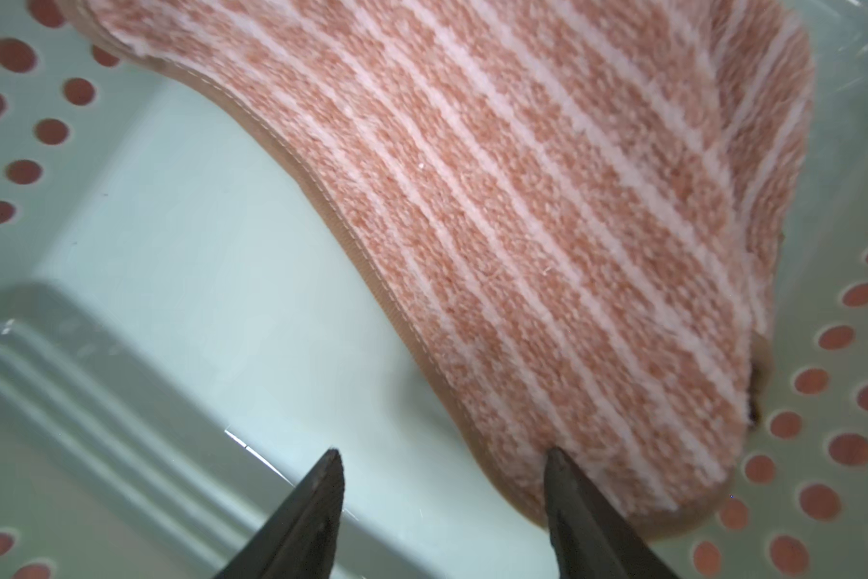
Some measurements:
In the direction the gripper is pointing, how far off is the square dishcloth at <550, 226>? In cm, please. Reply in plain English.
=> Approximately 3.0 cm.
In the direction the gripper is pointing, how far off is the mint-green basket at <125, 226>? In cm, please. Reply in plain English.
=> Approximately 5.4 cm.
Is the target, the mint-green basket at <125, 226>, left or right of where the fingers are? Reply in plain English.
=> The mint-green basket at <125, 226>? left.
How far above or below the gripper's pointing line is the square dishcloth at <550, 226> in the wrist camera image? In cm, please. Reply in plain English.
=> It's 6.0 cm up.
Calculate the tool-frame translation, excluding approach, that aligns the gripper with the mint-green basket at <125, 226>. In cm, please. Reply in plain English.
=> It's 12.2 cm left and 5.2 cm up in the gripper's frame.
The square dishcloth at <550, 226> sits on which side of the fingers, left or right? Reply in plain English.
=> From what I can see, right.
